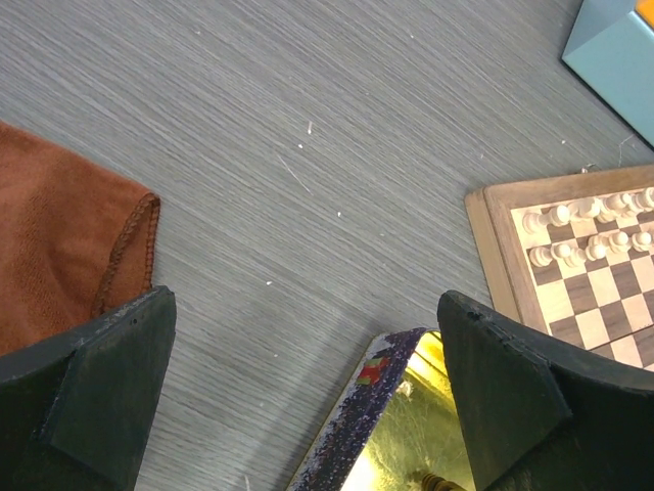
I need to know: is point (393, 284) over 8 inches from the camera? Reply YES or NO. YES.
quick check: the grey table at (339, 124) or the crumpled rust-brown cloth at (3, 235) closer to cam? I'd say the crumpled rust-brown cloth.
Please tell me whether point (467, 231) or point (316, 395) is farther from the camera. Point (467, 231).
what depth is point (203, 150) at Close to 11.1 inches.
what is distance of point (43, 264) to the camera Roughly 7.6 inches from the viewpoint.
